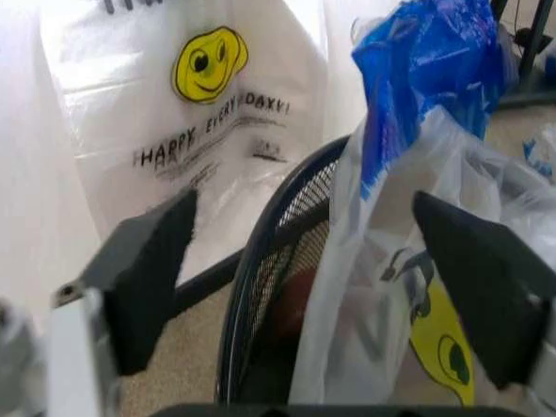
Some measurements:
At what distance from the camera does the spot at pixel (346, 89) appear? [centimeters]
53.6 cm
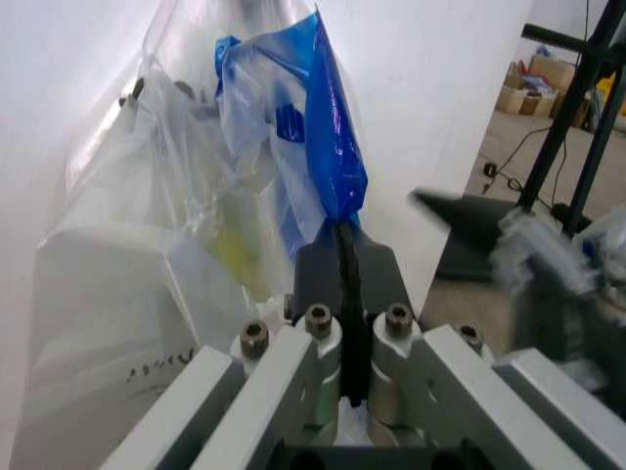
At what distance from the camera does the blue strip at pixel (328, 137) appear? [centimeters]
14.2 cm
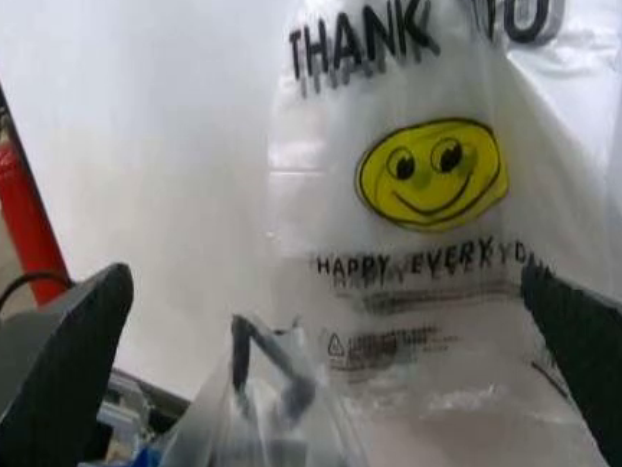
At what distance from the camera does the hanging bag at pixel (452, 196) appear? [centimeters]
35.3 cm
